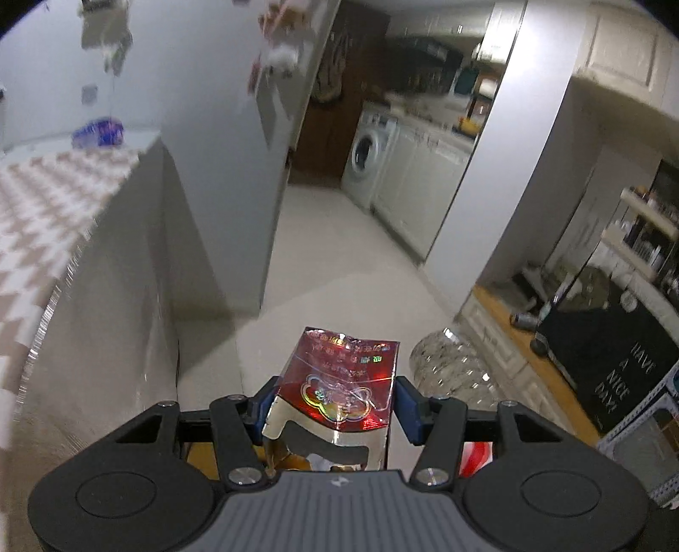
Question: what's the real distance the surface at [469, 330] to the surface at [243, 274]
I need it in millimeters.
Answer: 1218 mm

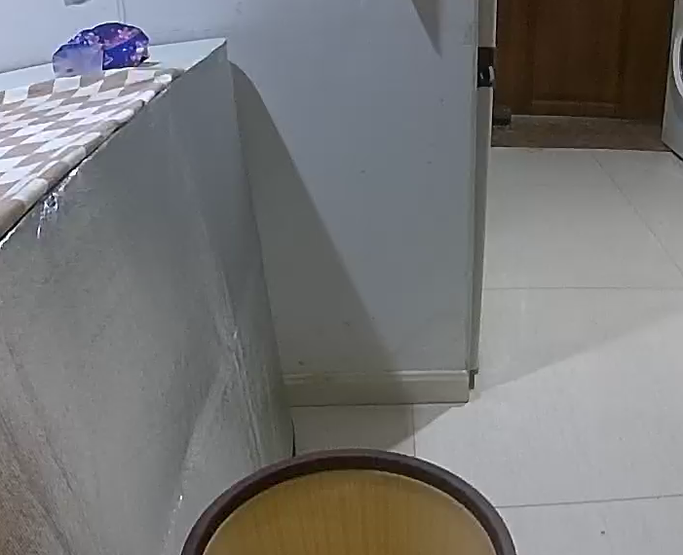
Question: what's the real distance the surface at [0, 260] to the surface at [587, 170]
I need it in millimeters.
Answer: 2576 mm

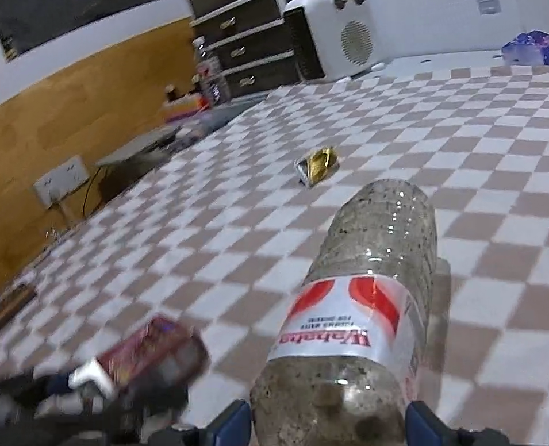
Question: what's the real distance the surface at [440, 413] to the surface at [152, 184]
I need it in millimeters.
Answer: 670 mm

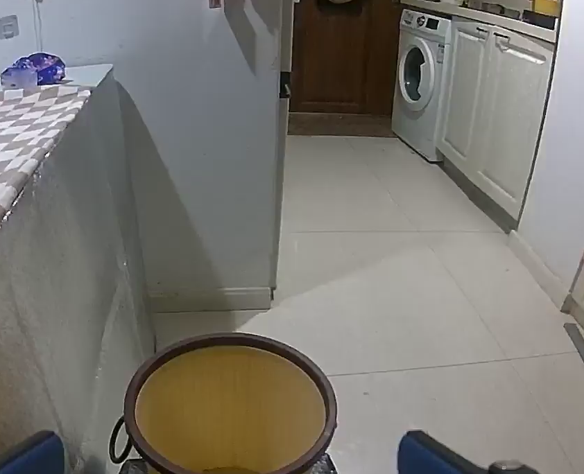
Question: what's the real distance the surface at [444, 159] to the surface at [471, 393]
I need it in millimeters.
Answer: 1818 mm

